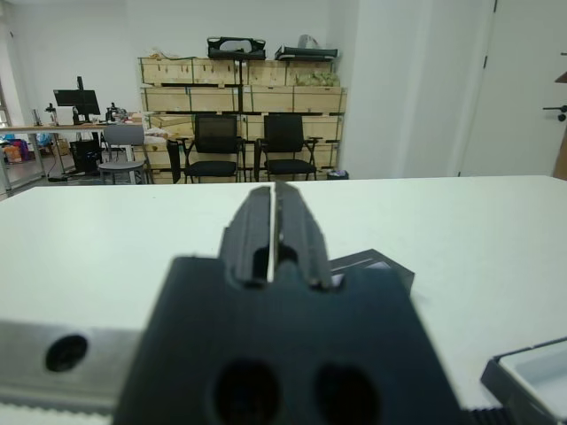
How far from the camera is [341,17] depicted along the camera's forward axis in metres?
2.54

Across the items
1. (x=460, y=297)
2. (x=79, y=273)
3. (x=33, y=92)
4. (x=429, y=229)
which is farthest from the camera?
(x=33, y=92)

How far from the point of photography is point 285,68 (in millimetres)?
2717

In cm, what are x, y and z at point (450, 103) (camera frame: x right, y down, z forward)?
(160.8, -99.3, 231.5)

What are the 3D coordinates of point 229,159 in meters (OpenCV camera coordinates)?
(-0.445, -0.587, 2.810)

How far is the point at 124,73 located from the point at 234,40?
5.386 ft

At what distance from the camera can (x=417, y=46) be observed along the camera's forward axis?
2.23 meters

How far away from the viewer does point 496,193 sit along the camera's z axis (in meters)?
0.59

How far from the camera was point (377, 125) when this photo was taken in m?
2.52

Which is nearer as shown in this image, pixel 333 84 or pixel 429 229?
pixel 429 229

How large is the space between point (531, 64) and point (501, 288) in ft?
8.30

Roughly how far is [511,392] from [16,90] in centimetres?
485.0

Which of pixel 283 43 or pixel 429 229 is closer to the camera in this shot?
pixel 429 229

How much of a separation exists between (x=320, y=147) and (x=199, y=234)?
8.699 ft

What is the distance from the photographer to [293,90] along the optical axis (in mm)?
2694

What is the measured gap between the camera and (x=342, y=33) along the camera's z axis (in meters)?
2.54

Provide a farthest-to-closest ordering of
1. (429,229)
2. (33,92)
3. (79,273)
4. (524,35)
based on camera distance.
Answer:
(33,92) > (524,35) > (429,229) > (79,273)

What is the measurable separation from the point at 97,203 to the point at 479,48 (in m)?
2.99

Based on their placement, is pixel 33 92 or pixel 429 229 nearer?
pixel 429 229

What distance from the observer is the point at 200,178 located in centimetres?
268.2

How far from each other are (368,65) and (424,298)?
266.3cm

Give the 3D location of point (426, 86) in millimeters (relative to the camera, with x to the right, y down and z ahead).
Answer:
(1392, -1142, 2315)

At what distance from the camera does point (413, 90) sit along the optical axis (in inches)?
92.65
